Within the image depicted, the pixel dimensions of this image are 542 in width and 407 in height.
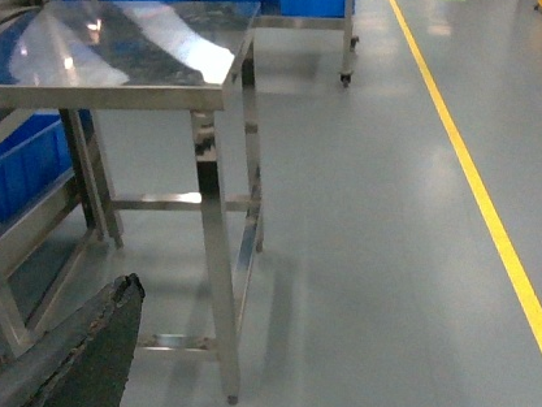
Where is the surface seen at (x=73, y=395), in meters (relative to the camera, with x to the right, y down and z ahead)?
(-0.028, 0.028, 0.078)

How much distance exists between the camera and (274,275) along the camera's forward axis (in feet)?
5.357

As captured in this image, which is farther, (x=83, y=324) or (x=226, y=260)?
(x=226, y=260)

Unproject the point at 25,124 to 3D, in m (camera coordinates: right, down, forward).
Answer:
(-0.777, -0.253, 1.691)

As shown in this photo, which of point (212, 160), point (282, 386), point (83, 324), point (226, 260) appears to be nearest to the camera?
point (83, 324)

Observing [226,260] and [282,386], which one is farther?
[282,386]

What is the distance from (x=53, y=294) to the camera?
1478 mm

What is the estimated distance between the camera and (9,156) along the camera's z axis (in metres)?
1.419

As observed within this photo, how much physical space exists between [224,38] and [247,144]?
0.494 m

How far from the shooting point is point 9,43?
1.033 metres

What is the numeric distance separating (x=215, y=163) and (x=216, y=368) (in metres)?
0.665

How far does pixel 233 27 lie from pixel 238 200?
0.645 m

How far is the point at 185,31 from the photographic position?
3.589 feet

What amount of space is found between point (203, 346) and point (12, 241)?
57.5cm

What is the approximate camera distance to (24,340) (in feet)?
3.888

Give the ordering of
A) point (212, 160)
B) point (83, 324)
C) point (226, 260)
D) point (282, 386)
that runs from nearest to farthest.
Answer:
point (83, 324), point (212, 160), point (226, 260), point (282, 386)

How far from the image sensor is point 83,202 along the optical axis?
1.684 metres

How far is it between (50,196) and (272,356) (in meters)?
0.768

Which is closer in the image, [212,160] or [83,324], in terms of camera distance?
[83,324]

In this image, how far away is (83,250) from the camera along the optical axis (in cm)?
165.3

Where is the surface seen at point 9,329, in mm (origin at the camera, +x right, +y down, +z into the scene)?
(-553, 267, 1154)

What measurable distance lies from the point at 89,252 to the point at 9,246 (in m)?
0.411

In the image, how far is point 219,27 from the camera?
111.2 centimetres
